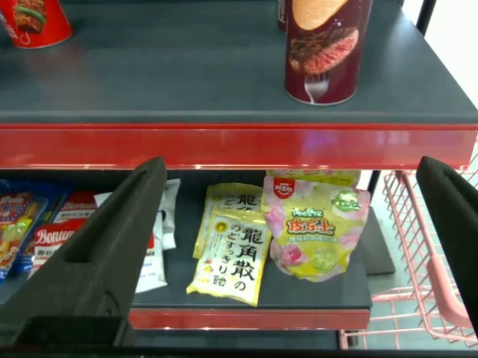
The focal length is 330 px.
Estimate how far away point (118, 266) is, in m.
0.086
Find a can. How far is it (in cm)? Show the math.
Pixel: (327, 23)
Edge pixels: (286, 51), (361, 52)
Size in pixels = sqrt((361 - 286)^2 + (52 - 51)^2) = 75 px
Real size: about 5.8 cm
Distance from the camera = focal length * real size / size in pixels = 330 * 5.8 / 75 = 25.5 cm
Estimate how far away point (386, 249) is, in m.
1.265
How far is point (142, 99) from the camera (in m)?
0.290
